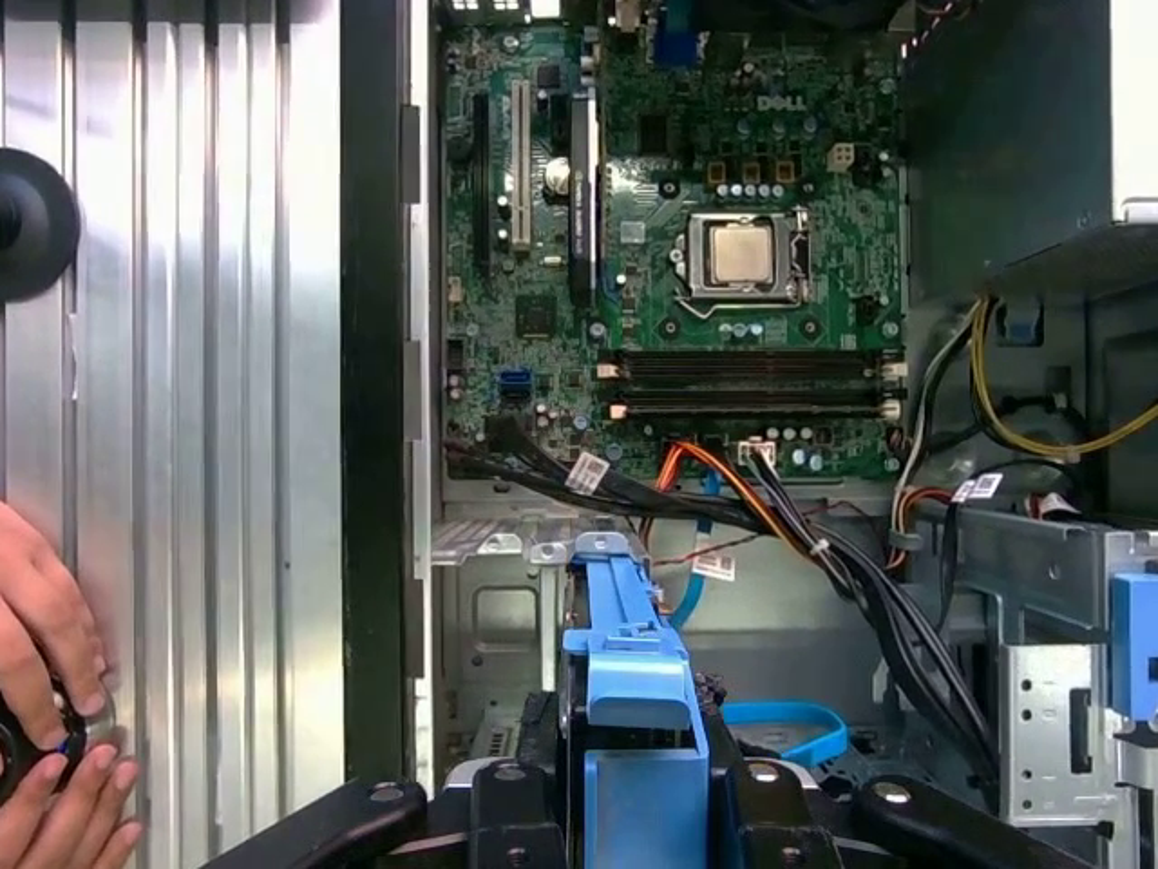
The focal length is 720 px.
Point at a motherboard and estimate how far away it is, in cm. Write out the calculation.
Position in the image: (673, 212)
Endpoints: (444, 252), (900, 252)
Span in pixels = 900 − 444 = 456 px
Actual span ≈ 24.3 cm
Depth = focal length × actual span / span in pixels = 720 × 24.3 / 456 = 38.4 cm
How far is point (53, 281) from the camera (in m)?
0.395
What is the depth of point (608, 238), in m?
0.380
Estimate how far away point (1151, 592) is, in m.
0.228
